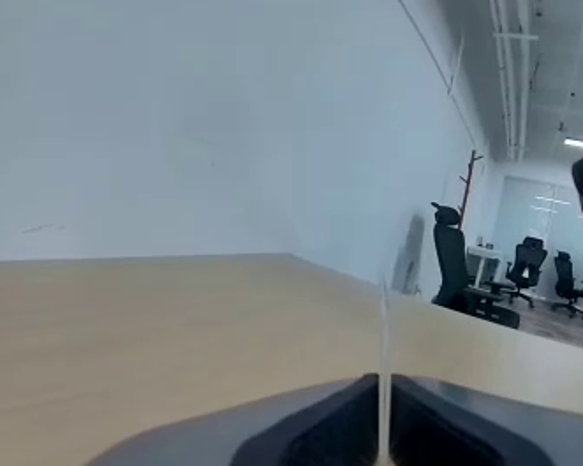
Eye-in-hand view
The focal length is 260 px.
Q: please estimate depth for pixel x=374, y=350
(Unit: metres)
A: about 0.378 m
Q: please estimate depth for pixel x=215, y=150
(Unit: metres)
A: about 0.731 m
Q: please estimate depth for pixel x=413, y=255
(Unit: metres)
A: about 1.871 m
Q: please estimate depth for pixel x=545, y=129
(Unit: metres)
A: about 3.096 m
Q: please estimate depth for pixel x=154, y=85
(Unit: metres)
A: about 0.581 m
